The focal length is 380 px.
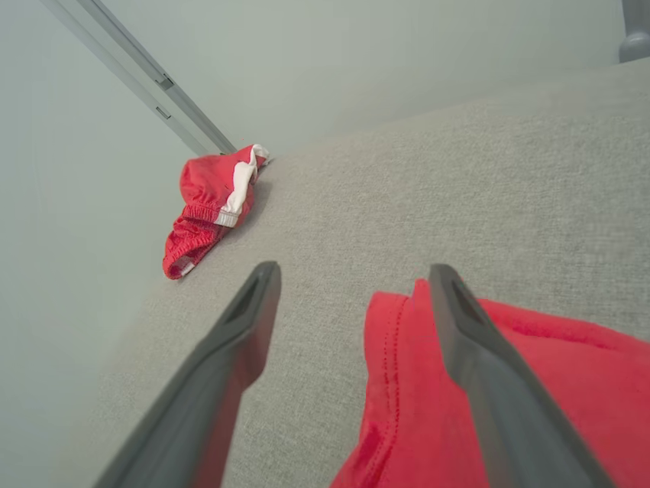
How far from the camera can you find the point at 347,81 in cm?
75.7

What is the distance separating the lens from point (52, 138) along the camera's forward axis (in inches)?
31.79

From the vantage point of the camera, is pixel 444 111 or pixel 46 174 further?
pixel 46 174

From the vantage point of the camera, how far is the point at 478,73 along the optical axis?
0.613 metres

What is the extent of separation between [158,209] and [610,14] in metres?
0.957

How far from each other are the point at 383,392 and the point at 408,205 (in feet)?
0.524

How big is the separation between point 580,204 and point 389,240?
12.4cm

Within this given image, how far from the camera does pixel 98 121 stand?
869 mm

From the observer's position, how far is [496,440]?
63 mm

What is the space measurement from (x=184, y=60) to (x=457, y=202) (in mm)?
890

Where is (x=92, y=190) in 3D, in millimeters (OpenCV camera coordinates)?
(-520, -120, 860)

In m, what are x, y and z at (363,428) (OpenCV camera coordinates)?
(0.019, 0.091, 0.185)

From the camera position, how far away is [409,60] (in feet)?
2.148

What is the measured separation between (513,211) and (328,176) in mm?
222

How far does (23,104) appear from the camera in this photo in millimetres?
769

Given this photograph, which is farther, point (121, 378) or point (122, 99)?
point (122, 99)

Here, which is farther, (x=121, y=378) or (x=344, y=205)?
(x=121, y=378)

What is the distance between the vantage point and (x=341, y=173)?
0.398 metres

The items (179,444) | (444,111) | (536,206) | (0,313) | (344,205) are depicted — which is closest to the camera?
(179,444)

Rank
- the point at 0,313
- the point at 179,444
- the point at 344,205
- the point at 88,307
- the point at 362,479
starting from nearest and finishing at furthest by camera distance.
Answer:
the point at 179,444 → the point at 362,479 → the point at 344,205 → the point at 0,313 → the point at 88,307

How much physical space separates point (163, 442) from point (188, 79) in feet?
3.514

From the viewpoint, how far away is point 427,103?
27.72 inches

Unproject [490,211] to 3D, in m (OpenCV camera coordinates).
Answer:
(0.108, -0.021, 0.241)
